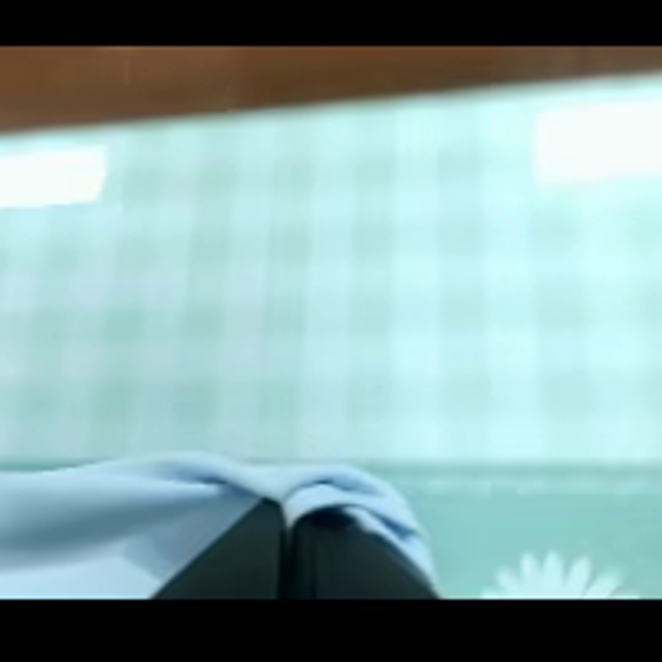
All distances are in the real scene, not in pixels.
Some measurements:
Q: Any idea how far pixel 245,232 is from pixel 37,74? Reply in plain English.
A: I'd say 34 centimetres.
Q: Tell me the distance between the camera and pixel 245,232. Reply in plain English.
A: About 73 centimetres.
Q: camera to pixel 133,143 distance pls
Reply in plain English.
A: It's 79 centimetres away.
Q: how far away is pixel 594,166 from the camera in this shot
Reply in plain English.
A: 70 centimetres or so.
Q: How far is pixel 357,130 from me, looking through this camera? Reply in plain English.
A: The depth is 75 centimetres.
